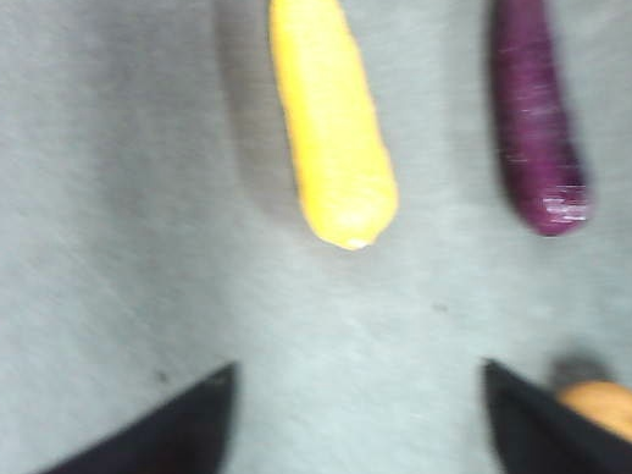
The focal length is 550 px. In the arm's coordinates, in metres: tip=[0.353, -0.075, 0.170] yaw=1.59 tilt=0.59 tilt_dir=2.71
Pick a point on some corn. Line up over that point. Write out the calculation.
Corn: pixel (330, 113)
Where the gripper would land: (275, 369)
Gap right in the image ≈ 0.017 m
Gap up in the image ≈ 0.120 m
Image right, in the arm's axes = (cos(yaw), sin(yaw)) = (cos(1.59), sin(1.59)) = (-0.019, 1.000)
Image up, in the arm's axes = (-sin(yaw), cos(yaw)) = (-1.000, -0.019)
Move = gap right × image right + gap up × image up = 0.017 × (-0.019, 1.000) + 0.120 × (-1.000, -0.019) = (-0.120, 0.015) m
Target = tip + move = (0.353, -0.075) + (-0.120, 0.015) = (0.233, -0.060) m
Length of the move = √((-0.120)² + 0.015²) = 0.121 m
Lined up before the move (within 0.02 m)? 0.121 ≥ 0.02, so no
